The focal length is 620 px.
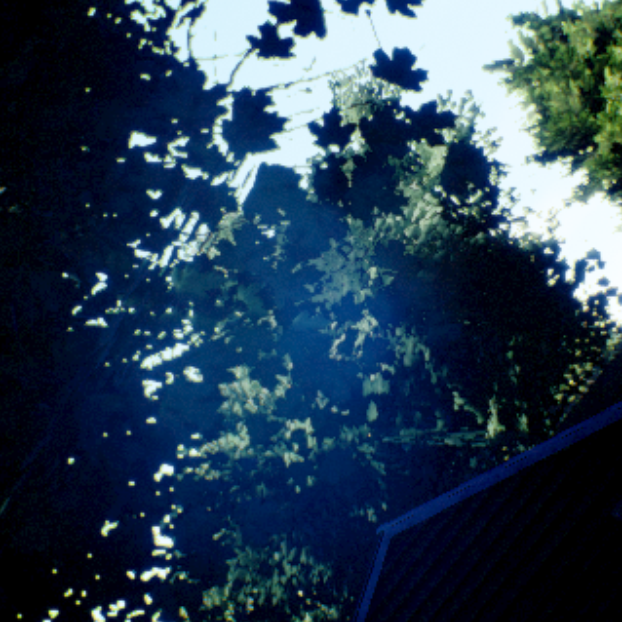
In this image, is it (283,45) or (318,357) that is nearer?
(283,45)

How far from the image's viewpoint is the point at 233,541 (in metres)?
27.2

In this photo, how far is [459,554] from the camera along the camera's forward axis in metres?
9.66

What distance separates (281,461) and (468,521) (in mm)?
14749

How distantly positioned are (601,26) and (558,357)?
865 inches

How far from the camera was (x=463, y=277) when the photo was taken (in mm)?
22505

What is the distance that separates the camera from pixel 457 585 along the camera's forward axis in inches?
378

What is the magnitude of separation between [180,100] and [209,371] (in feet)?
6.92

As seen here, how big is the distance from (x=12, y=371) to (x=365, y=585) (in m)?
7.05

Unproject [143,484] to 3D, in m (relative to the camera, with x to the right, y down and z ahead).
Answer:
(-2.13, 2.21, 8.60)

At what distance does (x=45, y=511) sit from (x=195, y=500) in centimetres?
111

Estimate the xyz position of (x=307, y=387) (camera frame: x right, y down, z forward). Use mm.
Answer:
(-67, 3299, 28438)

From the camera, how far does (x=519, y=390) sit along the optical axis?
86.6 feet

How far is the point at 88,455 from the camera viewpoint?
4.43 metres

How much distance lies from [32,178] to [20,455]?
412 centimetres

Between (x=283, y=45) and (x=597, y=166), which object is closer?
(x=283, y=45)

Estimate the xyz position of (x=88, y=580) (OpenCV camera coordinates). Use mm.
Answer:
(-2565, 3120, 7951)

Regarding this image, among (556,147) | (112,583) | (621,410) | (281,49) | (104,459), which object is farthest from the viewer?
(556,147)

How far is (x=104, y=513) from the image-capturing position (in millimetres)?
4972

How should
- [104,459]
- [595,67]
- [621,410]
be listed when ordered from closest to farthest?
[104,459]
[621,410]
[595,67]

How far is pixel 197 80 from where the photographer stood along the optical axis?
15.2 ft

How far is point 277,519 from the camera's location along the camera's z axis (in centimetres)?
518

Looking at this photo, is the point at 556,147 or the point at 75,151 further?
the point at 556,147
